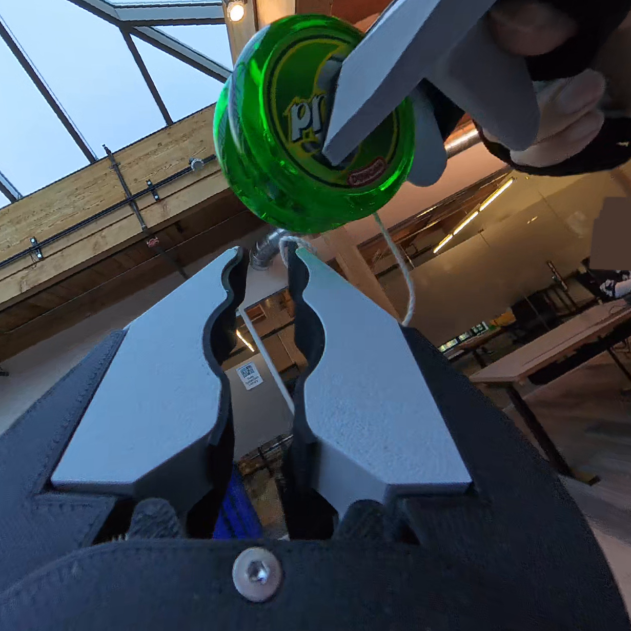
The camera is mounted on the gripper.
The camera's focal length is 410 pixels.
The z-distance from the camera to the wooden beam @ [18, 247] is 3.47 metres.
As the crow flies, the yoyo @ [289, 135] to the wooden beam @ [18, 247] is 4.38 metres.
Of pixel [344, 7] and the yoyo @ [289, 135], nearest the camera position is the yoyo @ [289, 135].
Pixel [304, 527] sits 0.23 metres from the camera.
In camera coordinates, pixel [375, 206] has a depth of 0.12 metres.
